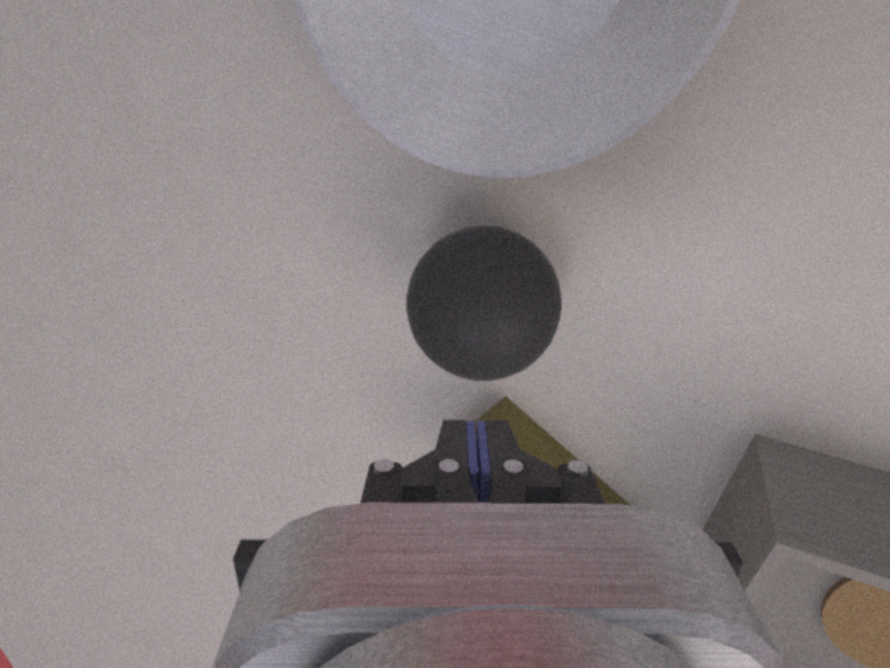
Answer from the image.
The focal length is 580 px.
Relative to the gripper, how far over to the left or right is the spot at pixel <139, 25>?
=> left 15.2 centimeters
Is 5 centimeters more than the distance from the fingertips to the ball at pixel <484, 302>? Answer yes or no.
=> no
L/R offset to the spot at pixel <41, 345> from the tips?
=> left 30.2 centimeters
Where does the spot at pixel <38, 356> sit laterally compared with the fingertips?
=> left 31.0 centimeters
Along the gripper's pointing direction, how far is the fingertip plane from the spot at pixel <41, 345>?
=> approximately 24.7 centimeters
